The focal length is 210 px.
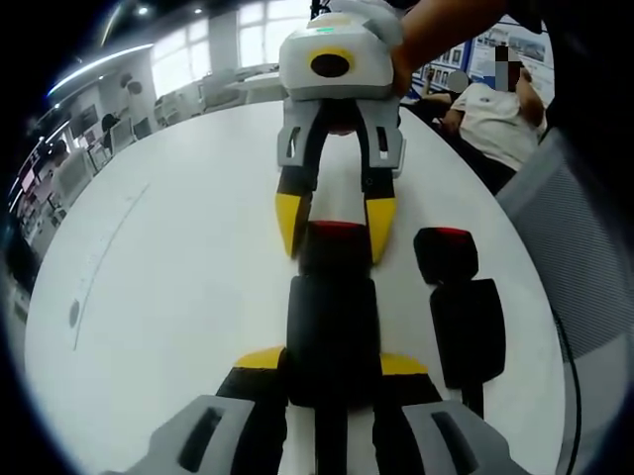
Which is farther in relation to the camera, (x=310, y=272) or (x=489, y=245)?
(x=489, y=245)

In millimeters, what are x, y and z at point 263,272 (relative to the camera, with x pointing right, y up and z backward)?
(-50, -14, -163)

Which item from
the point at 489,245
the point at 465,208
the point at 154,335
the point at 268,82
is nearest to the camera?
the point at 154,335

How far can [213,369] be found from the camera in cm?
11.5

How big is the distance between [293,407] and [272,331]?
2.16 inches

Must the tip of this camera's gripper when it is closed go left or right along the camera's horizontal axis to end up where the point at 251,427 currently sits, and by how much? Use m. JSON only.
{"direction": "left", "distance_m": 0.027}

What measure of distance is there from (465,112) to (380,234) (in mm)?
1243

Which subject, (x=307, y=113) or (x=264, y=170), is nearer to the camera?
(x=307, y=113)

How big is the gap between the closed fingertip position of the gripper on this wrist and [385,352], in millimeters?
40

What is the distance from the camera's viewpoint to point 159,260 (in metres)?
0.17

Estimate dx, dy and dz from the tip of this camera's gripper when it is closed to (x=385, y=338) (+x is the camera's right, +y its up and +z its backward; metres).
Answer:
(0.038, 0.000, -0.018)

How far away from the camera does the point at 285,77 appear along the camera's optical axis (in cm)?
11.5

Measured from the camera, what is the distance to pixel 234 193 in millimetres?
224

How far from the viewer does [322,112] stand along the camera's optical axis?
14.5 cm

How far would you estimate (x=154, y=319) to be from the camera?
13.1cm

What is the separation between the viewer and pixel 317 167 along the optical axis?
0.573ft

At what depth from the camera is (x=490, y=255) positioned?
0.588ft

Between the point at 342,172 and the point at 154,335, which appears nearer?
the point at 154,335

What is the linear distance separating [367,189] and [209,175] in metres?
0.23

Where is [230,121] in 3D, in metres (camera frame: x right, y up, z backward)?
(-0.246, 0.345, -0.421)

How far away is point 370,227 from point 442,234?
0.06 metres

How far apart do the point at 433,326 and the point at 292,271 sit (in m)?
0.12

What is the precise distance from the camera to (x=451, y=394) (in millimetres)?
105

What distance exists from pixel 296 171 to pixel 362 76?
91 millimetres

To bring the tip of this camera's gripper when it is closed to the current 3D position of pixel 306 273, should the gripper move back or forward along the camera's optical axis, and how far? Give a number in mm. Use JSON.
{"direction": "forward", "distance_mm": 23}

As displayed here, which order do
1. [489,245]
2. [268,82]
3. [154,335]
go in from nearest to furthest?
[154,335] → [489,245] → [268,82]

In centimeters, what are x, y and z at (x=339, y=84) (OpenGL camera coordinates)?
(1.0, 12.5, -11.7)
